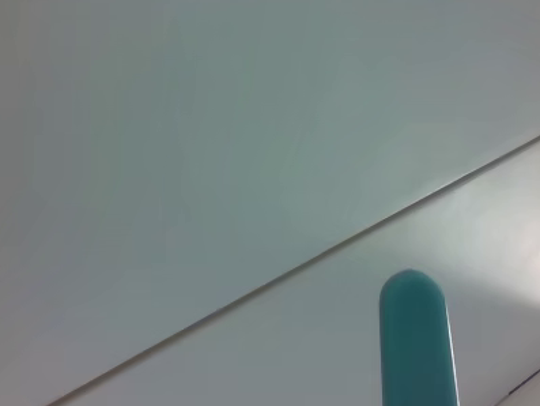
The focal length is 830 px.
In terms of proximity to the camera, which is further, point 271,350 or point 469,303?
point 469,303

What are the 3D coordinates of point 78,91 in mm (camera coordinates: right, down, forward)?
(-97, -56, 412)

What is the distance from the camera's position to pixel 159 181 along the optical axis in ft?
1.562

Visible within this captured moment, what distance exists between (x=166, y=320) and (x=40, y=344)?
91mm

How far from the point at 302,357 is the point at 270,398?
42mm

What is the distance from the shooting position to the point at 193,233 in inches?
20.34

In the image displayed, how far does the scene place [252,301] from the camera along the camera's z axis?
59.3cm

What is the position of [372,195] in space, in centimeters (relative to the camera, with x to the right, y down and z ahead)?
(7.6, -0.6, 62.3)

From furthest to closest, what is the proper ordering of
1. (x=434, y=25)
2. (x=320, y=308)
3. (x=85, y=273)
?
(x=320, y=308) > (x=434, y=25) > (x=85, y=273)

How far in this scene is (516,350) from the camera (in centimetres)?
96.6

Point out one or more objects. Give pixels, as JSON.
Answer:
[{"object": "teal handle", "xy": [415, 375]}]

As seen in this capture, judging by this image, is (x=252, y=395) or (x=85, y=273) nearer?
(x=85, y=273)

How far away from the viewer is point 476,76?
0.631 m

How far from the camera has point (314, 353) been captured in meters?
0.684

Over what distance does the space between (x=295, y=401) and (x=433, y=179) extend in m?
0.217

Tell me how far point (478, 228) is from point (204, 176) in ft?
1.136

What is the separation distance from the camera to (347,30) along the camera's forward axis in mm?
513

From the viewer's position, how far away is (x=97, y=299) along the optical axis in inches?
19.37
